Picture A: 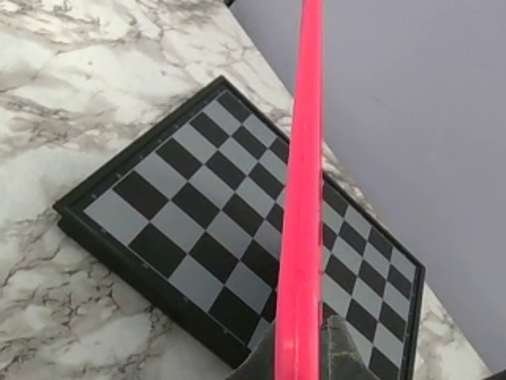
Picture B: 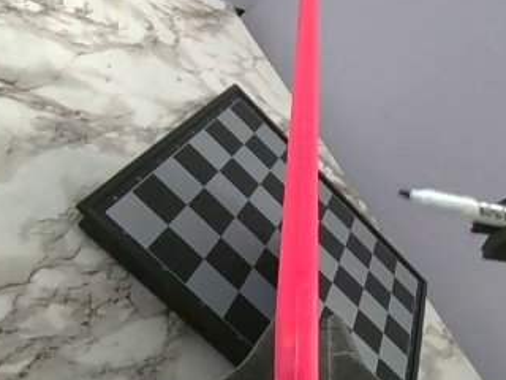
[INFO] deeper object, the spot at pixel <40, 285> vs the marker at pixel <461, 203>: the spot at pixel <40, 285>
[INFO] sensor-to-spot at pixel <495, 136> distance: 73.1 centimeters
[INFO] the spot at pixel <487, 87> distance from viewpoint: 73.6 centimeters
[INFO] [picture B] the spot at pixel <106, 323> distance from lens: 39.4 centimeters
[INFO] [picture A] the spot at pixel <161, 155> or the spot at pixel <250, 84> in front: the spot at pixel <161, 155>
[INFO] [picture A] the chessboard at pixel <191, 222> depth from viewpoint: 48.7 centimeters
